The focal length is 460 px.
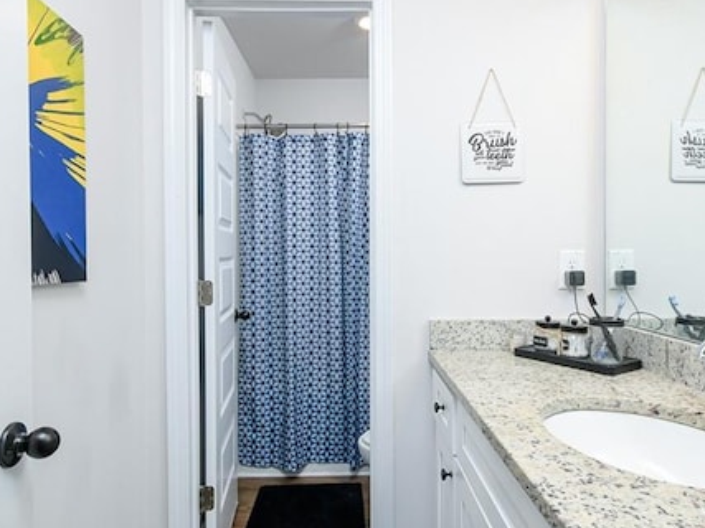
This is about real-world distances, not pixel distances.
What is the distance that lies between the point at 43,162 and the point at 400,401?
1146 millimetres

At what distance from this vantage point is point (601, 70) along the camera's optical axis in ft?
4.77

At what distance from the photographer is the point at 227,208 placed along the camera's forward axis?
6.29 ft

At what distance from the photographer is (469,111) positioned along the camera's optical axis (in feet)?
4.86

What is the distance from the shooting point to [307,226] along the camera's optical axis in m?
2.50

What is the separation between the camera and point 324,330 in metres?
2.49

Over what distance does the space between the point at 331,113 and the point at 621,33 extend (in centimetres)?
189

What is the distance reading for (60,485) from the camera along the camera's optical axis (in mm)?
1112

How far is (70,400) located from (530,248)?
53.5 inches

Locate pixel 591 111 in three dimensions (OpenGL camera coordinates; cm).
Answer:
(80, 51, -147)

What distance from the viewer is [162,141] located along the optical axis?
5.02ft

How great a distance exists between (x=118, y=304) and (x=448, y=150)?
1103 mm

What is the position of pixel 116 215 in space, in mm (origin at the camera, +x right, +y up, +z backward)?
(-660, 136, -1376)

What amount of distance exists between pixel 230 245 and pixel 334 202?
0.69 metres

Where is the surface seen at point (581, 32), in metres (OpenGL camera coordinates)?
(0.76, 0.76, -1.46)

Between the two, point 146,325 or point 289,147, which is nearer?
point 146,325

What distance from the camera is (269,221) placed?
8.16ft

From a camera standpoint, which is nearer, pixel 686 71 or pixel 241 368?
pixel 686 71

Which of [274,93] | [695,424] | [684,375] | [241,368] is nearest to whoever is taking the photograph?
[695,424]

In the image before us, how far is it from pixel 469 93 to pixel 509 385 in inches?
37.3

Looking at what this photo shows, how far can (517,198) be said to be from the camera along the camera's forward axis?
4.86 ft

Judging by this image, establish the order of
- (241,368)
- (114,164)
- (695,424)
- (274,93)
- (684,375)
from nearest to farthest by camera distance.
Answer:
1. (695,424)
2. (684,375)
3. (114,164)
4. (241,368)
5. (274,93)
